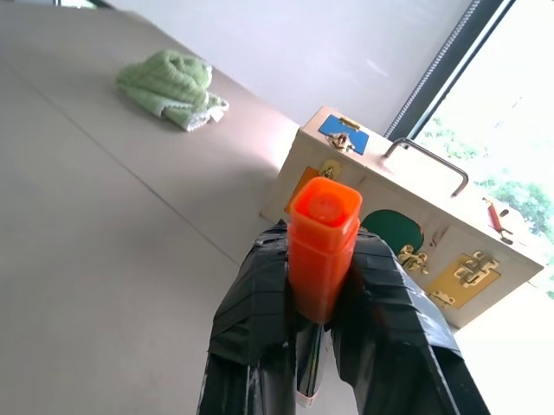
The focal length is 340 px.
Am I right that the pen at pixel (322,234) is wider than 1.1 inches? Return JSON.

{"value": false}

